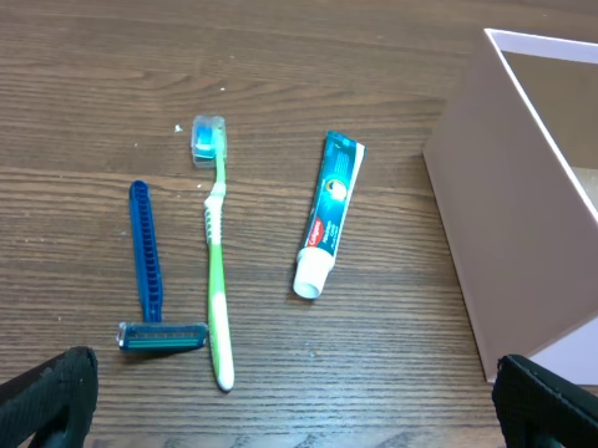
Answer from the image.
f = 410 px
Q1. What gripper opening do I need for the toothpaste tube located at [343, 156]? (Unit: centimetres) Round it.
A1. 2

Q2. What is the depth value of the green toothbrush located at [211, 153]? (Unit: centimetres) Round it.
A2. 28

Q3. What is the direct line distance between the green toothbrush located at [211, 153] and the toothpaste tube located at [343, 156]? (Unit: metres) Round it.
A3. 0.09

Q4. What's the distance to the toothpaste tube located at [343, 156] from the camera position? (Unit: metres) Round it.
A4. 0.29

